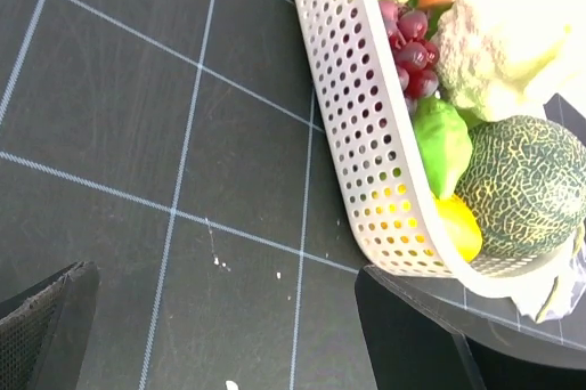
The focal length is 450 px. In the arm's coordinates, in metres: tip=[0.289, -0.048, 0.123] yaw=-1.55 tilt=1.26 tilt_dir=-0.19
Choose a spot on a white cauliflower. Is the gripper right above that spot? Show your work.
White cauliflower: at (512, 35)
Spot straight below the gripper: (111, 309)
Error right in the picture ≈ 0.210 m
Error up in the picture ≈ 0.180 m
Picture right, in the arm's axes = (cos(yaw), sin(yaw)) = (cos(-1.55), sin(-1.55)) = (0.021, -1.000)
Picture up, in the arm's axes = (-sin(yaw), cos(yaw)) = (1.000, 0.021)
Move = error right × picture right + error up × picture up = 0.210 × (0.021, -1.000) + 0.180 × (1.000, 0.021) = (0.184, -0.206) m
Target = tip + move = (0.289, -0.048) + (0.184, -0.206) = (0.473, -0.254) m
Length of the move = √(0.184² + (-0.206)²) = 0.276 m
Lined up (within 0.02 m)? 0.276 ≥ 0.02, so no
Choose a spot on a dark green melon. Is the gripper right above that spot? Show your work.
Dark green melon: at (527, 184)
Spot straight below the gripper: (111, 309)
Error right in the picture ≈ 0.265 m
Error up in the picture ≈ 0.097 m
Picture right, in the arm's axes = (cos(yaw), sin(yaw)) = (cos(-1.55), sin(-1.55)) = (0.021, -1.000)
Picture up, in the arm's axes = (-sin(yaw), cos(yaw)) = (1.000, 0.021)
Move = error right × picture right + error up × picture up = 0.265 × (0.021, -1.000) + 0.097 × (1.000, 0.021) = (0.103, -0.263) m
Target = tip + move = (0.289, -0.048) + (0.103, -0.263) = (0.392, -0.311) m
Length of the move = √(0.103² + (-0.263)²) = 0.282 m
Lined up (within 0.02 m)? 0.282 ≥ 0.02, so no
